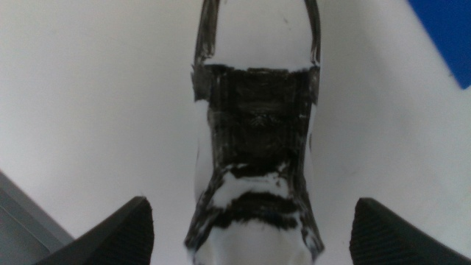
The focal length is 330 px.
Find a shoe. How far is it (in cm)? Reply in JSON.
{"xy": [253, 140], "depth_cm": 10.7}
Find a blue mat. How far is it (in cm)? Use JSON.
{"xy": [445, 33], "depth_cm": 14.7}
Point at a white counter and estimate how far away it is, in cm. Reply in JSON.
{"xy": [96, 110], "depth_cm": 15.5}
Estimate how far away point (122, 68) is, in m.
0.151
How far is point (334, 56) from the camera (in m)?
0.149
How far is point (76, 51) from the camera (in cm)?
14.9
